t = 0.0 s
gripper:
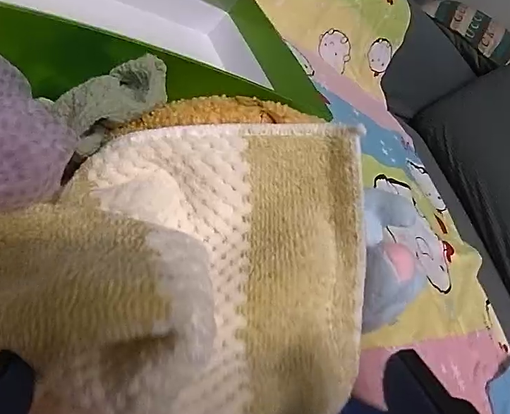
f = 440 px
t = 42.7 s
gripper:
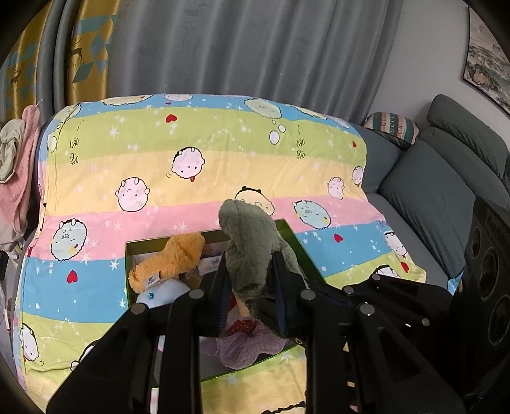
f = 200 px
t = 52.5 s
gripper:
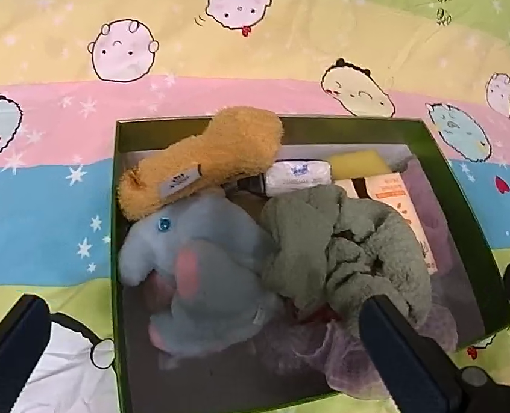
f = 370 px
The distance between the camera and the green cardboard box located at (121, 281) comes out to 19.4 cm.
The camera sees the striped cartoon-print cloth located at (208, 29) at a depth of 37.6 cm.
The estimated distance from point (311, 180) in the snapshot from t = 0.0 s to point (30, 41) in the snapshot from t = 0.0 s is 14.7 cm.
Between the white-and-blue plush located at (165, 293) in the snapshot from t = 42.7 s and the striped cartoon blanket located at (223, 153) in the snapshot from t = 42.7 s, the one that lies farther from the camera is the striped cartoon blanket.
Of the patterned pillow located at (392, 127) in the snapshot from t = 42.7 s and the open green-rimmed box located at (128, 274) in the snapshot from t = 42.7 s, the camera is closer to the open green-rimmed box.
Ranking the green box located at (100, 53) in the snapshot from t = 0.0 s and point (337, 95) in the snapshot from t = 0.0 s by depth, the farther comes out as point (337, 95) in the snapshot from t = 0.0 s.
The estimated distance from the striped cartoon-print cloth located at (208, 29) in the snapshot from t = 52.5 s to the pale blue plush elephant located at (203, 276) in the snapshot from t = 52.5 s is 31.1 cm.
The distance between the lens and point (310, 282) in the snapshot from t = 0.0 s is 16.4 cm.
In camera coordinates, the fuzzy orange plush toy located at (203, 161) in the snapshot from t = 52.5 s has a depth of 18.4 cm.
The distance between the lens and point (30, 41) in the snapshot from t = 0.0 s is 17.7 cm.
